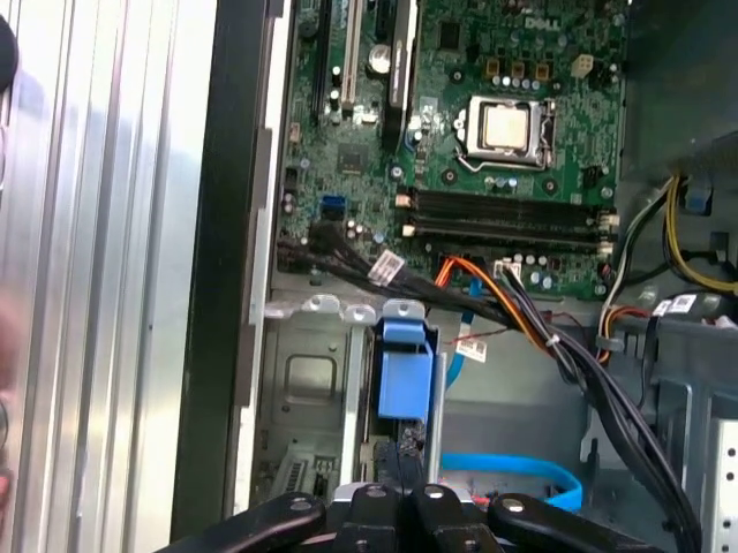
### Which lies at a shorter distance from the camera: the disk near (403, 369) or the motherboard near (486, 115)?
the disk

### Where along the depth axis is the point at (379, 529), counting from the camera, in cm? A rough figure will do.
9 cm

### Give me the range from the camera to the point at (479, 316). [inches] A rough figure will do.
11 in

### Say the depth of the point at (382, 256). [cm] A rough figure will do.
26 cm

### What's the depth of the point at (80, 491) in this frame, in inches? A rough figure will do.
13 in

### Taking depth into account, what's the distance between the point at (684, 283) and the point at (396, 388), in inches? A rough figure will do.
11 in

